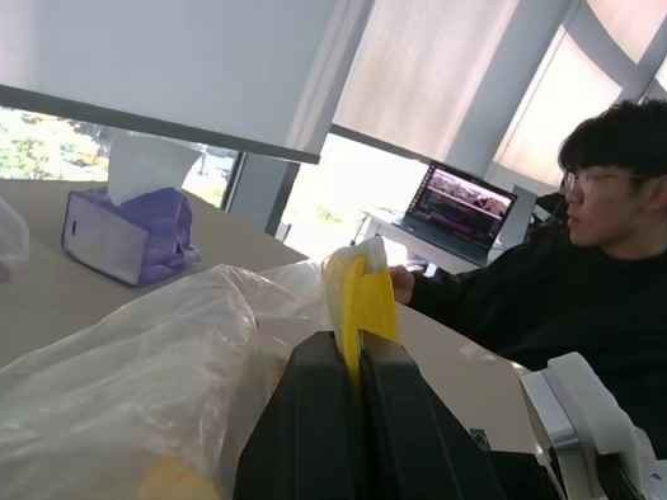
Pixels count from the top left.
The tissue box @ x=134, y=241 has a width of 0.08 meters.
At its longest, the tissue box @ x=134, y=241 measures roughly 0.12 meters.
